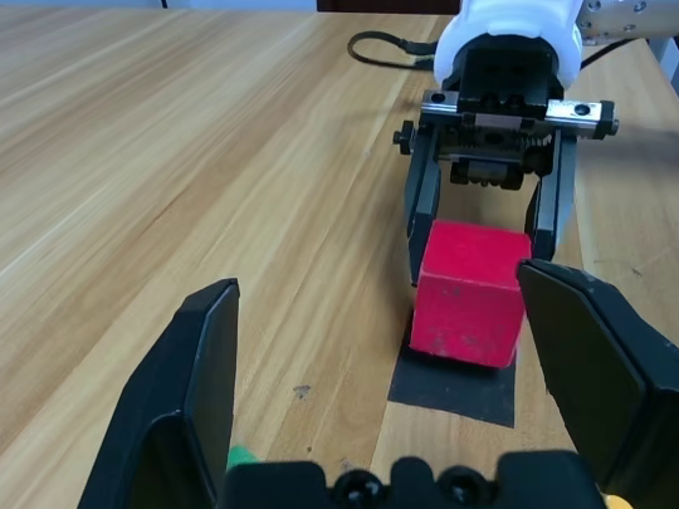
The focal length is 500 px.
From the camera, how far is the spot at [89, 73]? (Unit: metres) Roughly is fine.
about 0.52 m
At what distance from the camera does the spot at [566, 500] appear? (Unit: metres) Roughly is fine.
about 0.06 m
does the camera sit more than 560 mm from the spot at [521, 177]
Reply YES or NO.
NO
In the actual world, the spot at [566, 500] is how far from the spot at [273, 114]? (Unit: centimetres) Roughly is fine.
about 40 cm
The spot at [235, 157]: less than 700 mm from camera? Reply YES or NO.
YES
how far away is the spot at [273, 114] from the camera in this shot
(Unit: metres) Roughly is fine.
about 0.42 m
